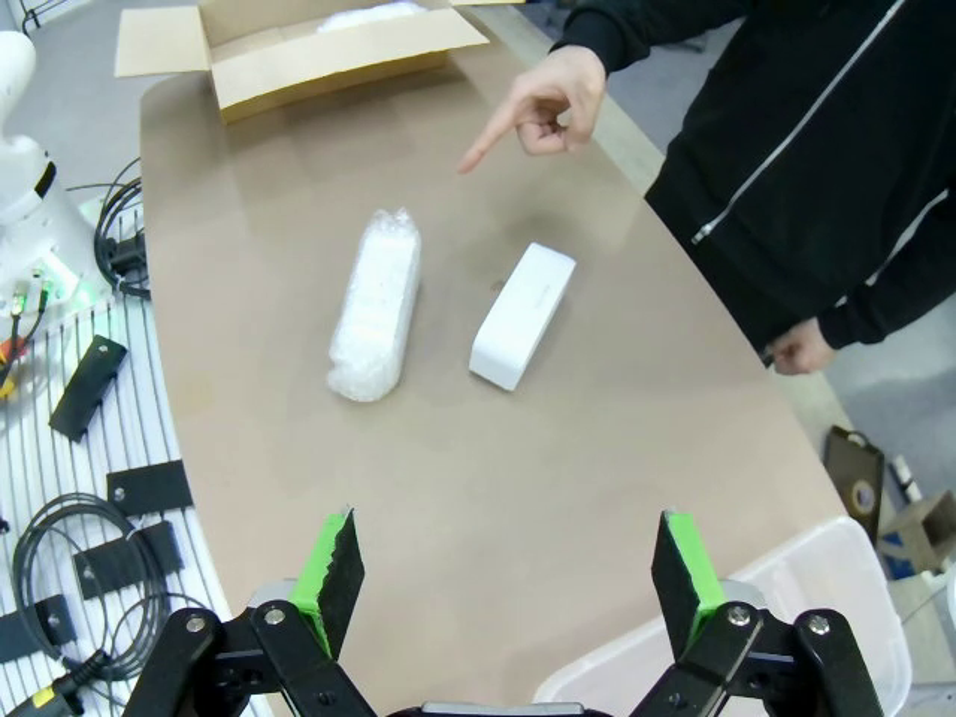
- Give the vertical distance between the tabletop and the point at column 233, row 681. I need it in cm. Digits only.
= 35.8
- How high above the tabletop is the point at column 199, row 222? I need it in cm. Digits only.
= 0.0
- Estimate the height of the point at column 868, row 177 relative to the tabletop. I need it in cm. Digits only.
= 18.1
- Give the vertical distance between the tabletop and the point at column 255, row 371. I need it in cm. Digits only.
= 0.0
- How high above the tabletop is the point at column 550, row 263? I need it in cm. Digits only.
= 7.1
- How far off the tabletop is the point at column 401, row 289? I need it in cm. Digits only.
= 7.6
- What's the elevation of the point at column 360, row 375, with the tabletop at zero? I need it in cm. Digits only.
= 7.0
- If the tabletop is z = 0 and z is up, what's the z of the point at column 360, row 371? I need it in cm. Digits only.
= 7.2
